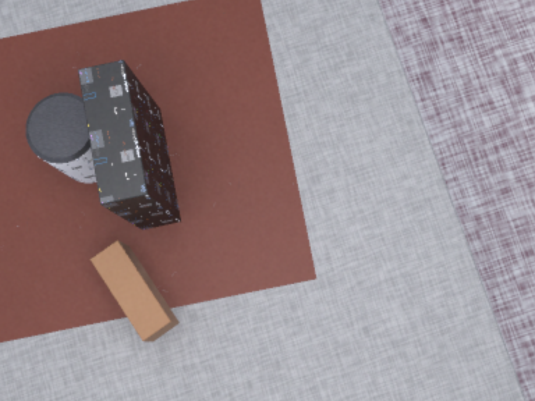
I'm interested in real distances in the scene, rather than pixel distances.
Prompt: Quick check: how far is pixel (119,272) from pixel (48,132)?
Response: About 148 millimetres.

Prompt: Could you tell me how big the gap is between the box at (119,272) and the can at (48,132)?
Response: About 72 millimetres.

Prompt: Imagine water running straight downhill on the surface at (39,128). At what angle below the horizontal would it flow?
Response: About 0°.

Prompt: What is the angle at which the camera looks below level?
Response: About 81°.

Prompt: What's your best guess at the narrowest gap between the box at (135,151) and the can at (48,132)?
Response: About 4 millimetres.

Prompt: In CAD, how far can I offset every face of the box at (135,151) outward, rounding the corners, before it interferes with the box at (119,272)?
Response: About 20 millimetres.

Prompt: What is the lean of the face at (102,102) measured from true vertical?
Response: About 90°.

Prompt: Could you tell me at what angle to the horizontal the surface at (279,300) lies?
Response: About 0°.

